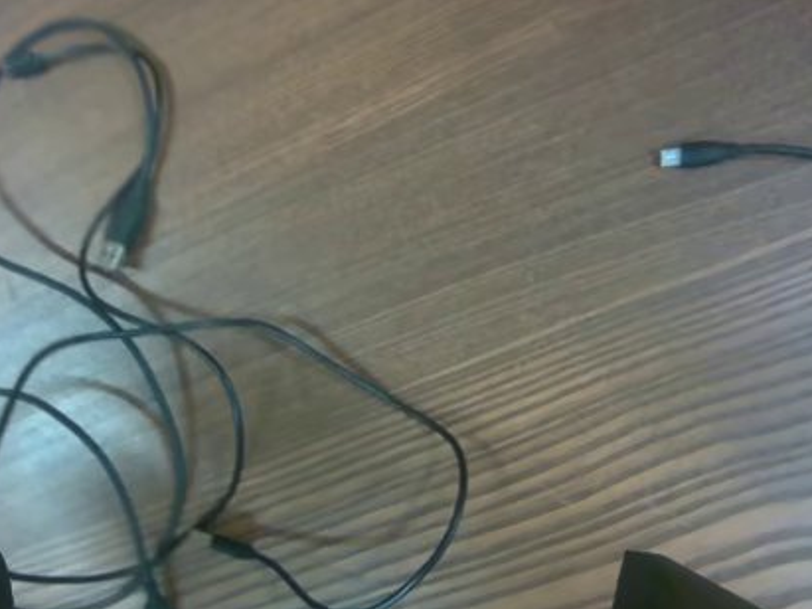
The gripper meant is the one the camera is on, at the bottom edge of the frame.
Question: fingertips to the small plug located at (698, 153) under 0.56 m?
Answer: yes

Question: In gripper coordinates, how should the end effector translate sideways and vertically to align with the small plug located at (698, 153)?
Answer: 0.161 m to the right, 0.034 m up

